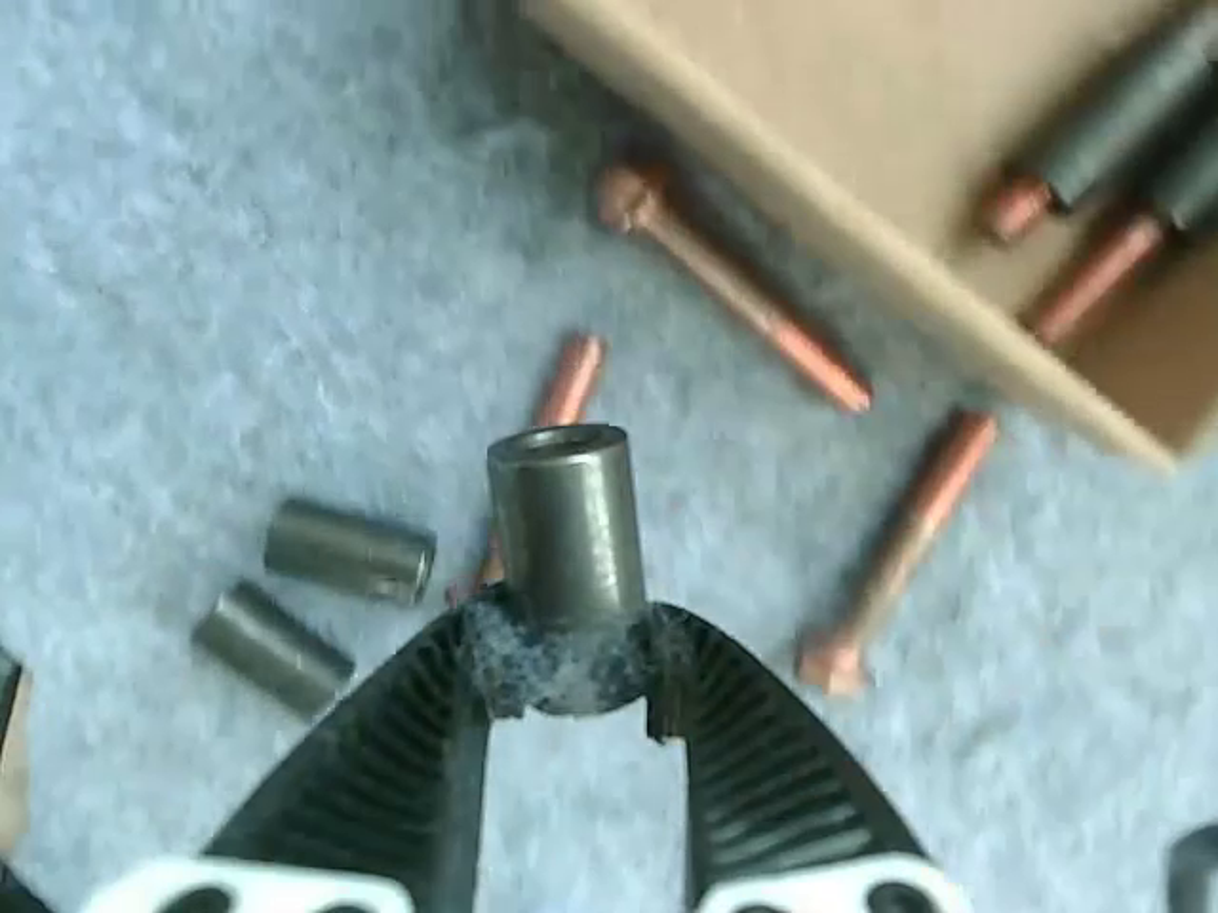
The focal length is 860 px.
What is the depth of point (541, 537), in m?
0.11
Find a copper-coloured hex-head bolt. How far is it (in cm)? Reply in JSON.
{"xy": [632, 204], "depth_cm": 16.7}
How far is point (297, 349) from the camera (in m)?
0.19
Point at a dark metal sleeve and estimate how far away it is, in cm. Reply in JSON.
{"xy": [248, 632], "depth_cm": 19.5}
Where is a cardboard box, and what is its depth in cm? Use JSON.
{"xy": [868, 122], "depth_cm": 17.5}
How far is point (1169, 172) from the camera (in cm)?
16.8
